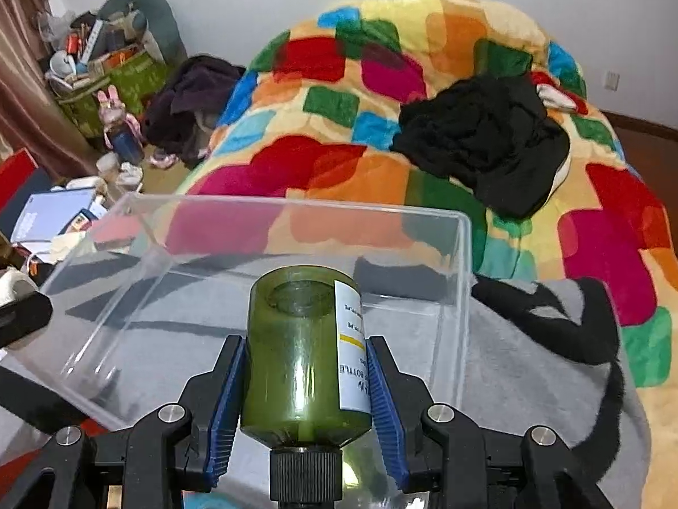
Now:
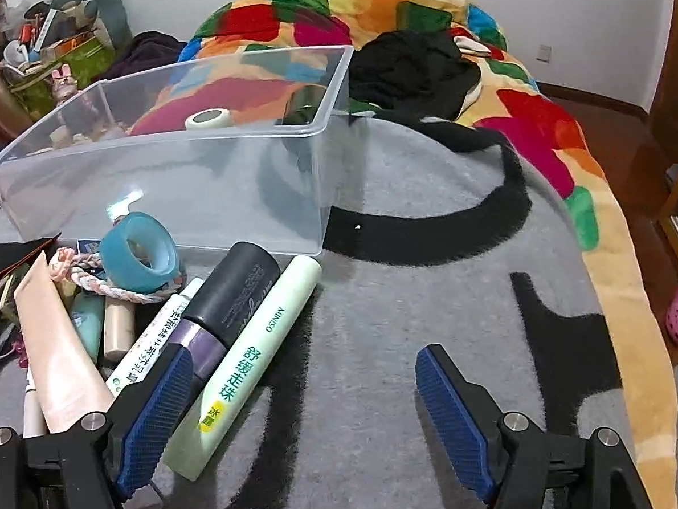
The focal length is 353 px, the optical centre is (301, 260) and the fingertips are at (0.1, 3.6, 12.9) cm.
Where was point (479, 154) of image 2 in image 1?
[584, 367]
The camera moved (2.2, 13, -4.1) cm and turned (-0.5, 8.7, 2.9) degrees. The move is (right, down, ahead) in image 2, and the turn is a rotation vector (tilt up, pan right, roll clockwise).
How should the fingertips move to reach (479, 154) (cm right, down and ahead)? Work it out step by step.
Same point in image 1: (584, 367)
Lens distortion: too large to triangulate
Estimated depth ≈ 21.9 cm
Right of the camera ≈ 12.6 cm
Down from the camera ≈ -7.5 cm
Offset = (right, down, depth) − fingertips = (12.6, -7.5, 21.9) − (0.1, 3.6, 12.9) = (12.5, -11.1, 9.0) cm
If I closed now, would that point be between the fingertips? no
